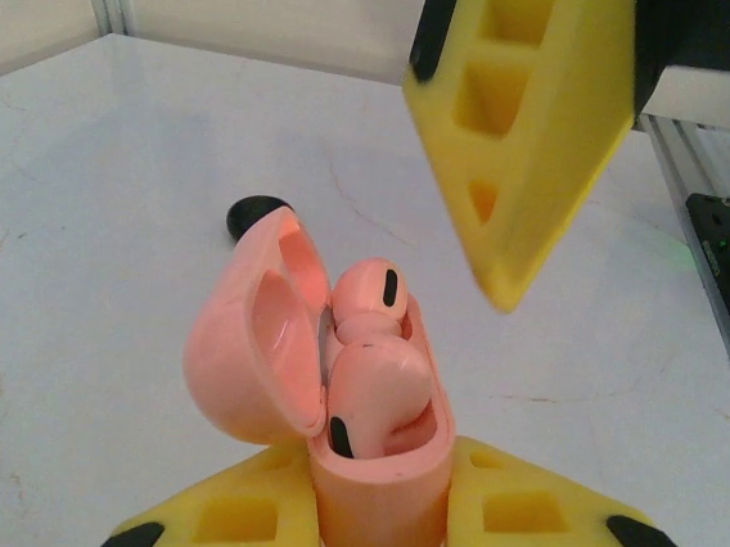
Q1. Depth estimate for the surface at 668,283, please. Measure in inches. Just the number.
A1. 14

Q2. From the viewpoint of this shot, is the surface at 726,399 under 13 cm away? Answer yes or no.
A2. No.

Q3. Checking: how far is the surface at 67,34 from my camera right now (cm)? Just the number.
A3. 66

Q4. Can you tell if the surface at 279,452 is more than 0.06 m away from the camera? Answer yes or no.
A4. Yes.

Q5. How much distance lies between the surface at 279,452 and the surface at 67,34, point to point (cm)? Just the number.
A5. 77

